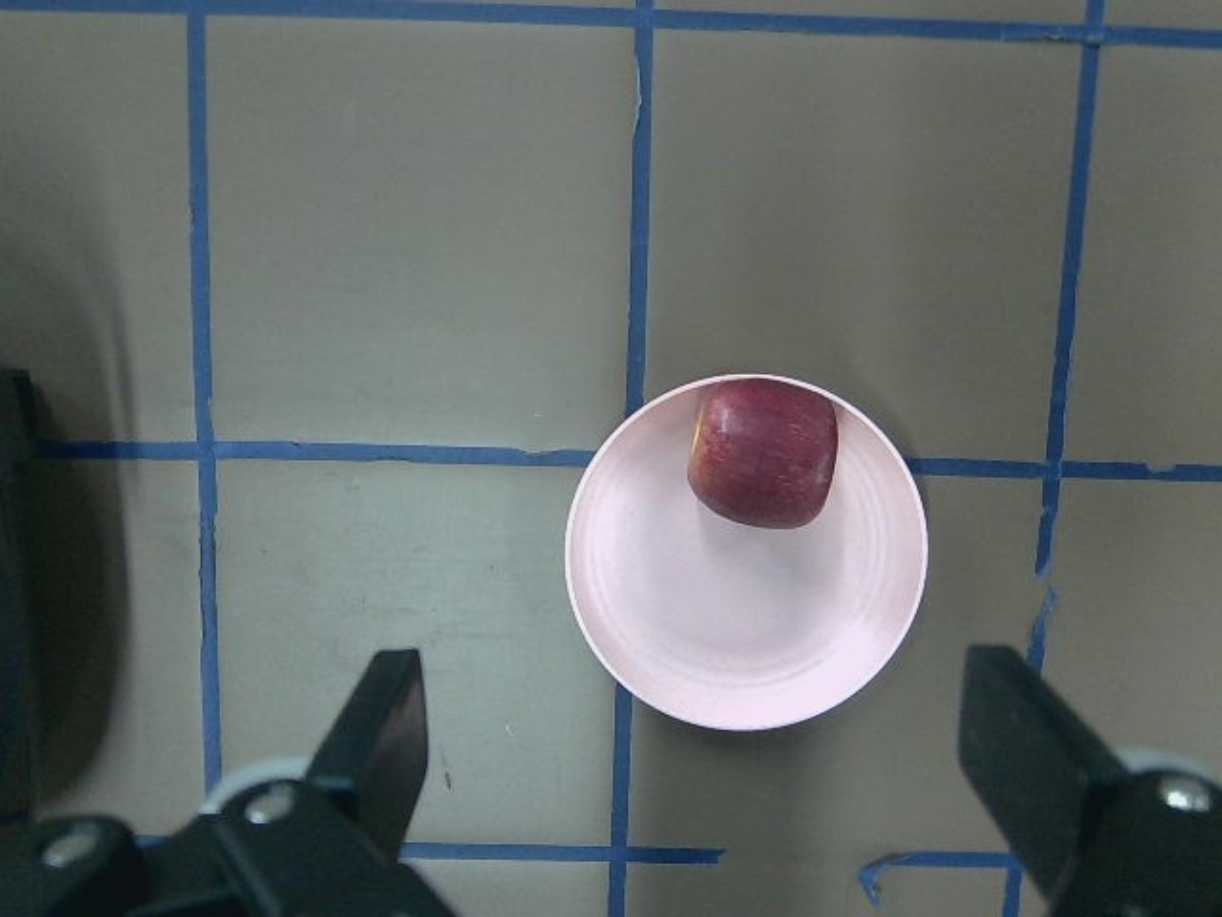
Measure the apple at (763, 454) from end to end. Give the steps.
True size ≈ 7.3 cm
Edge pixels: (749, 525), (778, 380)
Size in pixels = √((778 - 749)² + (525 - 380)²) = 148 px
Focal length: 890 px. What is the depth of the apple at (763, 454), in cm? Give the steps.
Distance = focal length · true size / size in pixels = 890 · 7.3 / 148 = 43.9 cm
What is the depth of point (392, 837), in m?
0.12
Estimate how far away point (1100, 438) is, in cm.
51.0
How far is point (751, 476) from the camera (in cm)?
42.8
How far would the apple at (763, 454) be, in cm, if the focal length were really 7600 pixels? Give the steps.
Distance = focal length · true size / size in pixels = 7600 · 7.3 / 148 = 374.9 cm
